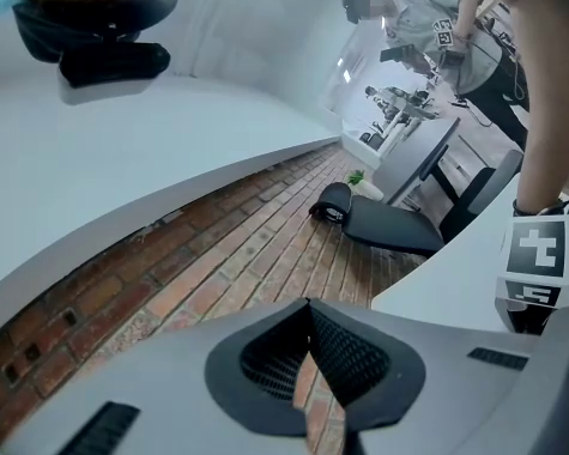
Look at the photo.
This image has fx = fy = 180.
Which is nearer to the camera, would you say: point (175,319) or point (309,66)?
Should be point (175,319).
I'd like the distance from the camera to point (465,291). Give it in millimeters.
Point (465,291) sits about 267mm away.
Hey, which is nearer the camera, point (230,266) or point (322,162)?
Point (230,266), by the look of it.
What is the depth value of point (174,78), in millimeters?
I'd estimate 1063mm.
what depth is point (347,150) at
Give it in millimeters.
Approximately 2512mm.
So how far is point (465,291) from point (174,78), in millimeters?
About 1992mm.
